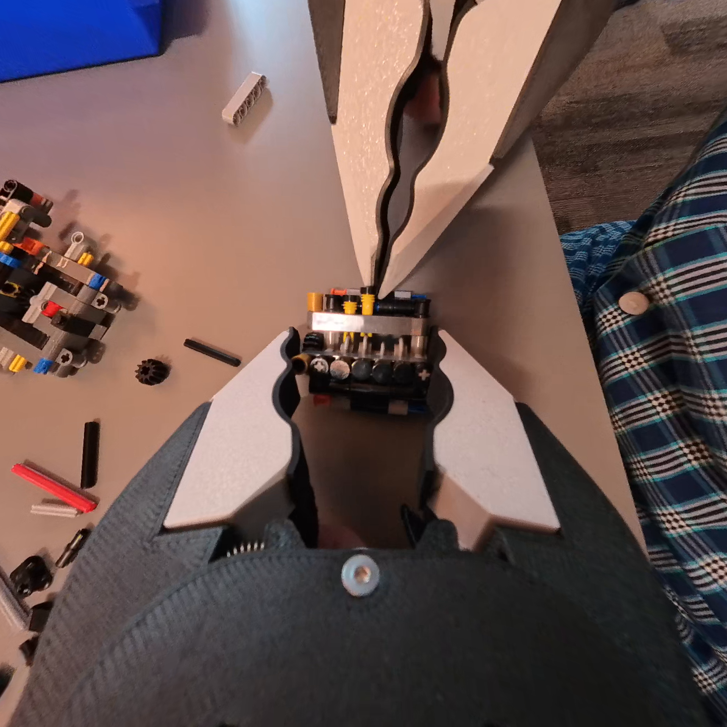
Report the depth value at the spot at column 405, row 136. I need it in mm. 182 millimetres.
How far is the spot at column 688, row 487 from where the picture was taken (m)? 0.116 metres.
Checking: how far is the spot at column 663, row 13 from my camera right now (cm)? 114.5 centimetres.
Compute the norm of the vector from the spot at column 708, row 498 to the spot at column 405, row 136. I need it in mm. 223 millimetres.
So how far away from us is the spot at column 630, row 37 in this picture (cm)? 113.1 centimetres.
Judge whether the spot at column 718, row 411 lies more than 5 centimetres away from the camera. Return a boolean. True
